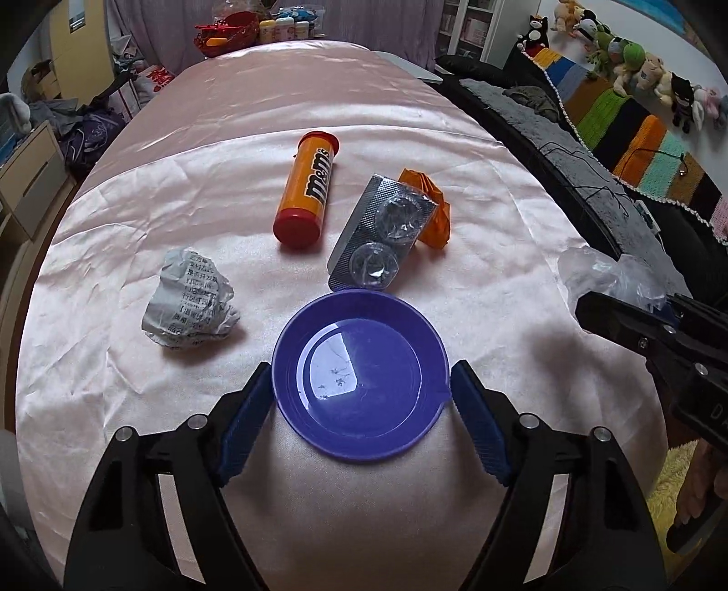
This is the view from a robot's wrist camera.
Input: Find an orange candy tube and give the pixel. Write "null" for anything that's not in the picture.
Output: column 310, row 189
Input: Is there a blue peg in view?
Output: No
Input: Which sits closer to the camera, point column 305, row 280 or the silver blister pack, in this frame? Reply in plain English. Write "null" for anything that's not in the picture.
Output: The silver blister pack is closer.
